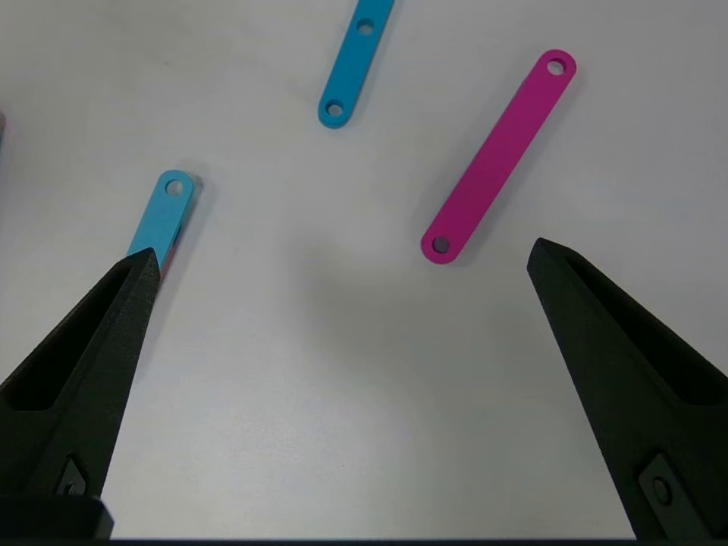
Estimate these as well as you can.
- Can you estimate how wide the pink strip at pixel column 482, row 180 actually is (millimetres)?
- about 19mm
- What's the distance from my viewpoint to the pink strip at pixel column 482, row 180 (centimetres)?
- about 24.8cm
